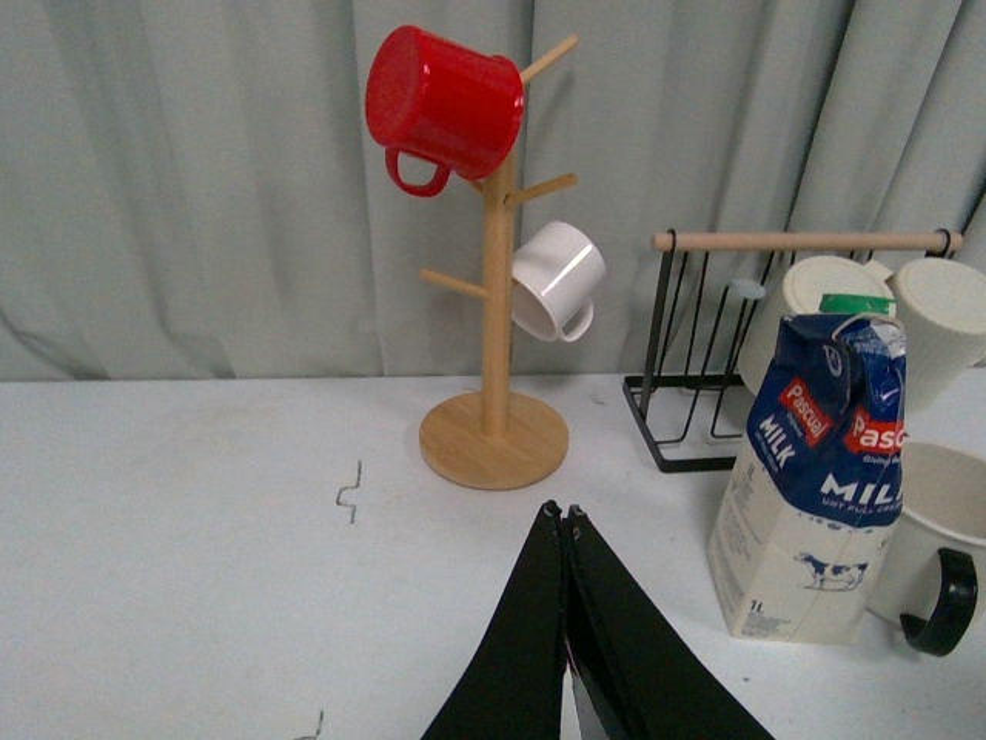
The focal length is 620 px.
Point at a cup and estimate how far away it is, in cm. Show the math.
Location: (560, 265)
Edge pixels: (539, 339), (569, 225)
Size in the image = sqrt((569 - 539)**2 + (339 - 225)**2) = 118 px
Actual size ~ 9.0 cm
Distance = focal length * actual size / size in the image = 620 * 9.0 / 118 = 47.3 cm
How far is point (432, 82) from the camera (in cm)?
31.8
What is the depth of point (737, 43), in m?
0.442
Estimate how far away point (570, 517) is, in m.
0.093
